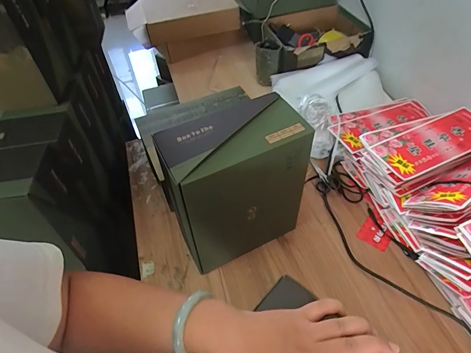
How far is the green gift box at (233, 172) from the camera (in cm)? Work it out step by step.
Opposite edges: (167, 191), (313, 135)
Actual size ≈ 31.5 cm
Size in pixels = √((313 - 167)² + (191 - 135)²) = 156 px
Focal length ≈ 330 px
Distance from the camera = focal length · actual size / size in pixels = 330 · 31.5 / 156 = 66.6 cm
